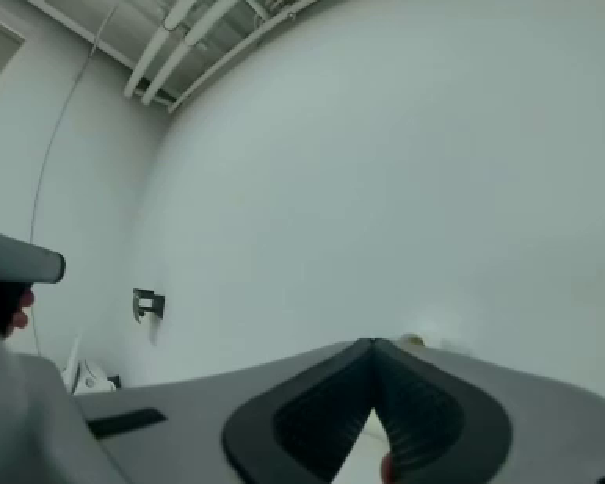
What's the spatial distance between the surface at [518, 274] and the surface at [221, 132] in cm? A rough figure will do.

~120 cm

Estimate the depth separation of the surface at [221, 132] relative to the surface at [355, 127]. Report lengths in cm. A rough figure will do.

~54 cm

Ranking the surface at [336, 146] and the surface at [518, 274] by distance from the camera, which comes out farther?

the surface at [336, 146]

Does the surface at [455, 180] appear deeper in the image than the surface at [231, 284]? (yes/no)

no

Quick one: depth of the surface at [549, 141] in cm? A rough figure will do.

~23 cm

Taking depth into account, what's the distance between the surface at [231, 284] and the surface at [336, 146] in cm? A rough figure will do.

~46 cm

